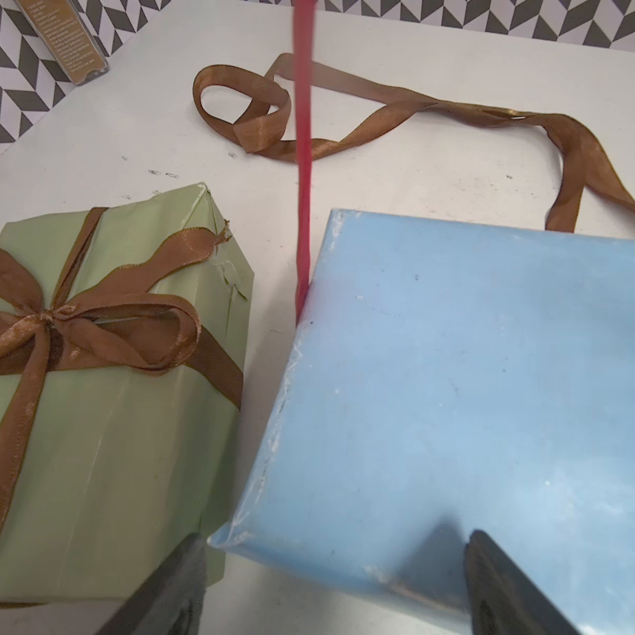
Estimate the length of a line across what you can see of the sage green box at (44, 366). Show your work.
Real size ≈ 17.2 cm
Opposite edges: (22, 606), (59, 213)
Size in the image = √((59 - 22)² + (606 - 213)²) = 395 px
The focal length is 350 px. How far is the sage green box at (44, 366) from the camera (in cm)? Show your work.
Depth = focal length · real size / size in the image = 350 · 17.2 / 395 = 15.2 cm
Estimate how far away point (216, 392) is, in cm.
17.0
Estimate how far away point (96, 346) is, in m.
0.148
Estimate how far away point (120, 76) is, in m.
0.402
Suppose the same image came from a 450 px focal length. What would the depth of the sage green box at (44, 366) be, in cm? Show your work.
Depth = focal length · real size / size in the image = 450 · 17.2 / 395 = 19.6 cm
